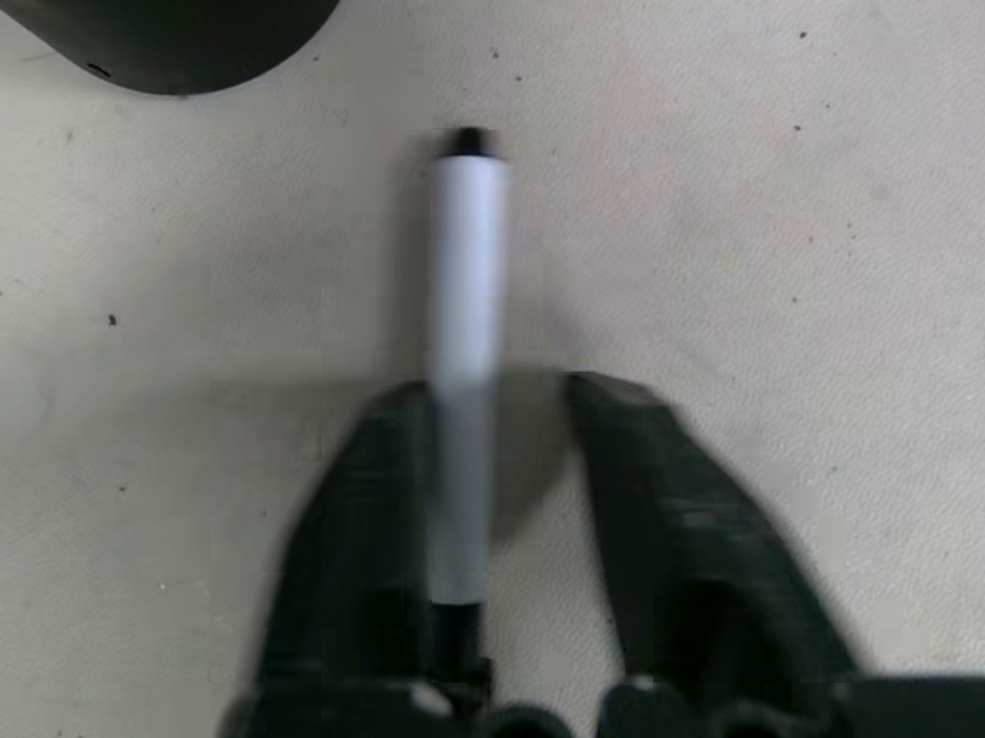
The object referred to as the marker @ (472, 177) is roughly 8.2 cm long.
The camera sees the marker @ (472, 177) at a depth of 10.6 cm.
